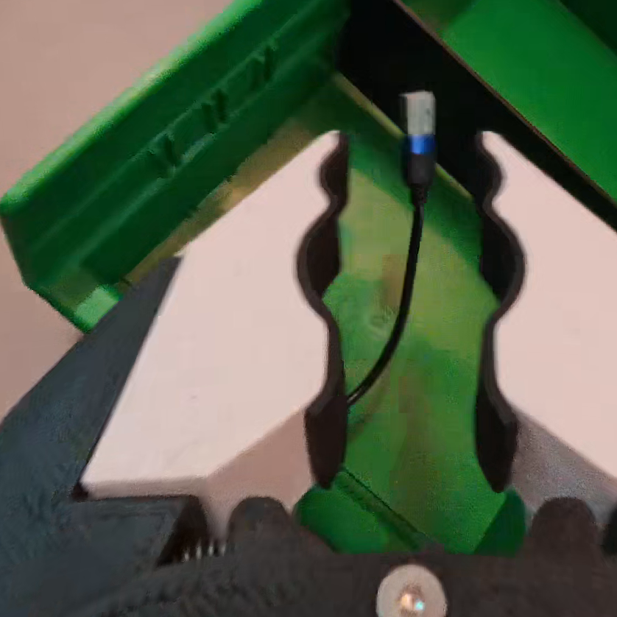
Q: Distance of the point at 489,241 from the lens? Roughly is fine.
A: 10 cm
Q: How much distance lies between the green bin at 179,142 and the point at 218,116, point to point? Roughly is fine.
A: 2 cm
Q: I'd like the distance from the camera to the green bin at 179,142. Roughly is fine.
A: 20 cm
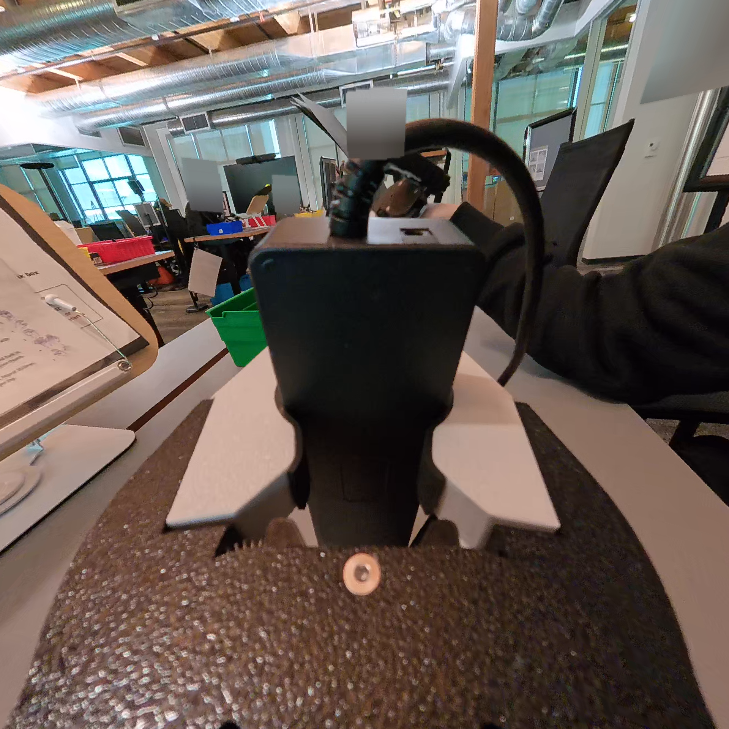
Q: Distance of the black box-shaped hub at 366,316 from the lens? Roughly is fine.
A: 7 cm
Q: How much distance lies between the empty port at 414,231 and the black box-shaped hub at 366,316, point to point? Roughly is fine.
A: 2 cm
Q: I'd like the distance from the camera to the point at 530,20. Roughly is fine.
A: 349 cm
